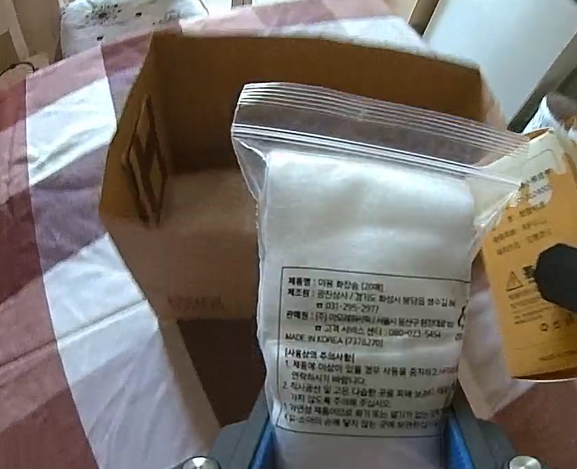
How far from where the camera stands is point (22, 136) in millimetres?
398

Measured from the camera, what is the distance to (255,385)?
0.31 metres

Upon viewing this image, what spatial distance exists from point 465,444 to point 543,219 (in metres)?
0.08

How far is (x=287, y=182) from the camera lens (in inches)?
3.92

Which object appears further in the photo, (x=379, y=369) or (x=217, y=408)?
(x=217, y=408)

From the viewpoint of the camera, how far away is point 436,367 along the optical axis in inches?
3.50

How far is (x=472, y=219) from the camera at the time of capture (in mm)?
96

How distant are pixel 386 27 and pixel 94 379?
55.5 centimetres

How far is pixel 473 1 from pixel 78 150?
5.195 feet

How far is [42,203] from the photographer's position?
0.36 m

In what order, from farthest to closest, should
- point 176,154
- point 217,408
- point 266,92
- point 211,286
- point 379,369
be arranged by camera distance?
point 176,154 → point 217,408 → point 211,286 → point 266,92 → point 379,369

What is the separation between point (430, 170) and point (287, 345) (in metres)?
0.06

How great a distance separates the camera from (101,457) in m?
0.27

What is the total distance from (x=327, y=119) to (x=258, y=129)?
18mm

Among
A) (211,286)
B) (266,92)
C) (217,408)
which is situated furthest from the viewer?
(217,408)

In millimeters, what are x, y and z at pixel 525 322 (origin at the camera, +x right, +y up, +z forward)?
(77, -28, 119)

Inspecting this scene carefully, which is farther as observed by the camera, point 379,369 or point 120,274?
point 120,274

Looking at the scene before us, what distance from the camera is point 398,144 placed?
10.5 cm

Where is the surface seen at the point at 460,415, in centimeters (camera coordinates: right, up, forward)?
(4.0, -4.3, 8.7)

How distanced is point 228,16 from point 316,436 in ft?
1.80

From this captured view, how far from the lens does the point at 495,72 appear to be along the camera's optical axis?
1.43 m

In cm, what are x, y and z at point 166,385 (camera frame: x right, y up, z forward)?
(-9.8, -11.3, 30.2)
